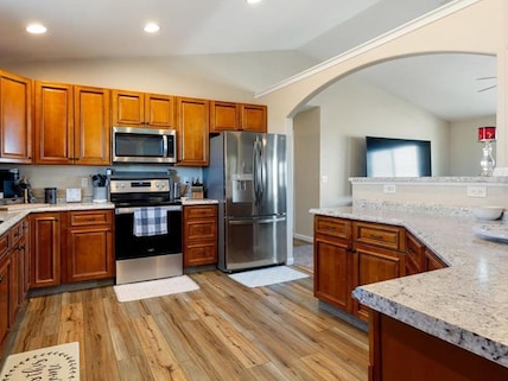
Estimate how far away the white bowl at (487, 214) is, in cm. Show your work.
Edge pixels: (473, 212), (503, 214)
Real size: about 18.2 cm
Size in pixels = sqrt((503 - 473)^2 + (214 - 212)^2) = 30 px
Focal length: about 320 px
Distance from the camera = focal length * real size / size in pixels = 320 * 18.2 / 30 = 194.1 cm
